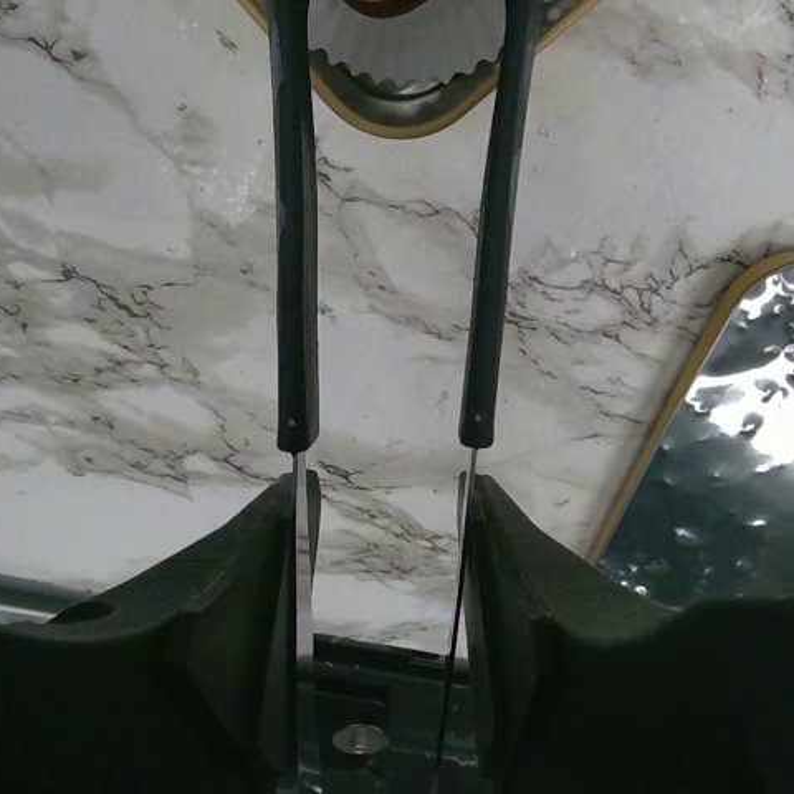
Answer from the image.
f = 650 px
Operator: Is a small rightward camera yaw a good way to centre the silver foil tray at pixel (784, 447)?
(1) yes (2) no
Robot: 1
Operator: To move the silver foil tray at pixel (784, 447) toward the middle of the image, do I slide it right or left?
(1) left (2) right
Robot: 1
